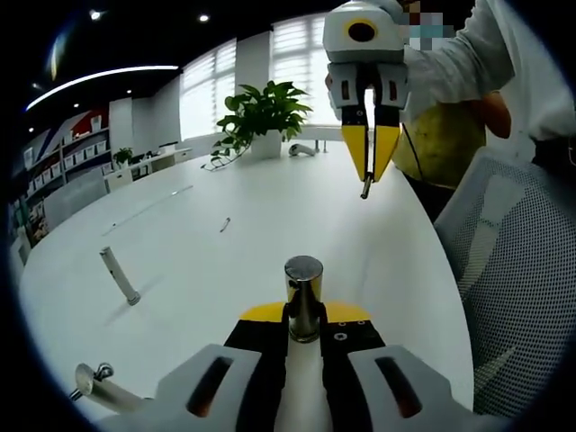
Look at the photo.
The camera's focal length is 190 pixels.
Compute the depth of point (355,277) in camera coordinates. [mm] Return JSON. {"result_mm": 171}
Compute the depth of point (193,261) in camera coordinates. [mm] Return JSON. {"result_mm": 190}
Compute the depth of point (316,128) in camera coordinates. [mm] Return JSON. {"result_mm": 2158}
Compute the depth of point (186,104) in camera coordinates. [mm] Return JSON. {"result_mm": 2824}
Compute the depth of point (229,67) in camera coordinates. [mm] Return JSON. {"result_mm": 2228}
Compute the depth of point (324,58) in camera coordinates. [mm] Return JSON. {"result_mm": 1724}
